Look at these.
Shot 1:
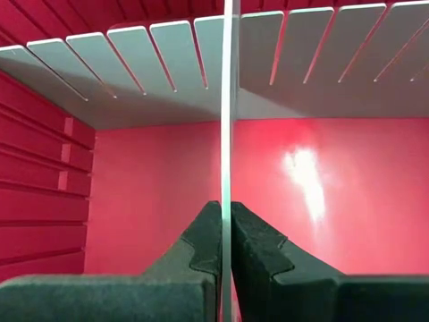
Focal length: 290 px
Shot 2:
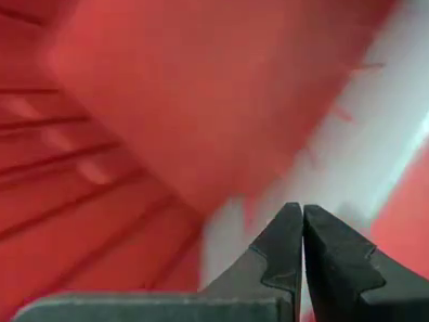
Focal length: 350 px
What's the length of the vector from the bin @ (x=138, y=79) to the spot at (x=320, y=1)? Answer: ~0.14 m
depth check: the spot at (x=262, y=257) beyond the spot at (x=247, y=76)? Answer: No
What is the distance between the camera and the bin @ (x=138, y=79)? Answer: ~0.26 m
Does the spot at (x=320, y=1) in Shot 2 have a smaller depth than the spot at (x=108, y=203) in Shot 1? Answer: Yes
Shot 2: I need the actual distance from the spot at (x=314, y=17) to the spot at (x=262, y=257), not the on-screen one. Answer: ~0.20 m
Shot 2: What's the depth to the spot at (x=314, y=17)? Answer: ~0.23 m
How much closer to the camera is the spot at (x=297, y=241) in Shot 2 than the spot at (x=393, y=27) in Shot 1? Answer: 0.11 m
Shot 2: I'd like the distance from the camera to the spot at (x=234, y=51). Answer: ~0.24 m
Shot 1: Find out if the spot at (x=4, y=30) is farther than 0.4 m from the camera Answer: No
